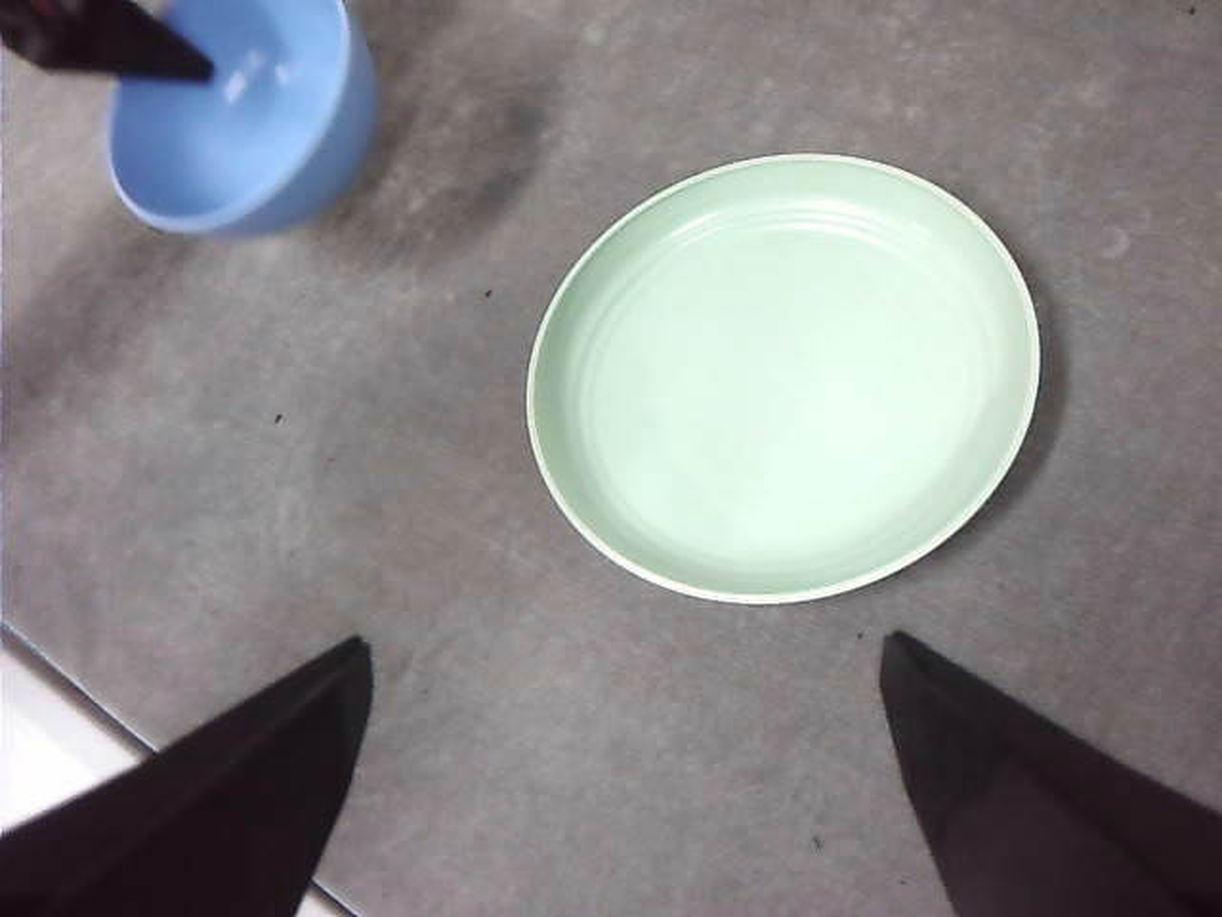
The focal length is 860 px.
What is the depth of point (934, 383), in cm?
33.8
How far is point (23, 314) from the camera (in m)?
0.521
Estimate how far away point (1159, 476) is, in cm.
30.8
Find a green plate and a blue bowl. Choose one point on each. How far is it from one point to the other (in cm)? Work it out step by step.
Green plate: pixel (783, 373), depth ≈ 36.0 cm
Blue bowl: pixel (239, 106), depth ≈ 45.5 cm
Difference across the image ≈ 30.8 cm
Depth difference = 45.5 - 36.0 = 9.5 cm
Total distance = √(difference across the image² + depth difference²) = √(30.8² + 9.5²) = 32.2 cm
